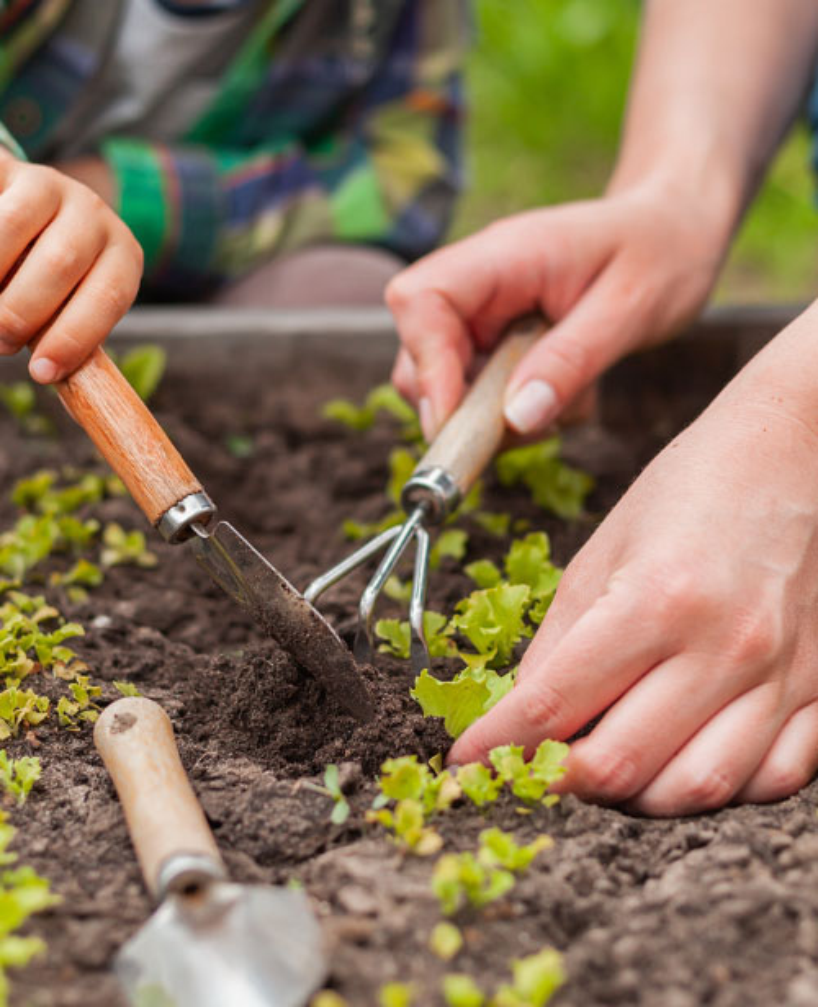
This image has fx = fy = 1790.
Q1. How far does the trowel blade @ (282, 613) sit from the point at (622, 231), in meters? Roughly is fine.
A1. Close to 0.30 meters.

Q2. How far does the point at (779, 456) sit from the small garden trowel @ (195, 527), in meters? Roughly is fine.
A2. Close to 0.22 meters.

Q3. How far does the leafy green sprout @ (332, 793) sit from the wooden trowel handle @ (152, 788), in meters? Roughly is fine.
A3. Close to 0.07 meters.

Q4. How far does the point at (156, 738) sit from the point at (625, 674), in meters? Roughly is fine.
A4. Close to 0.17 meters.

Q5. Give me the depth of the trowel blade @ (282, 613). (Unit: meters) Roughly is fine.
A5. Somewhere near 0.68 meters.

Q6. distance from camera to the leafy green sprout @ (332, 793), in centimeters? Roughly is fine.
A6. Its depth is about 64 centimeters.

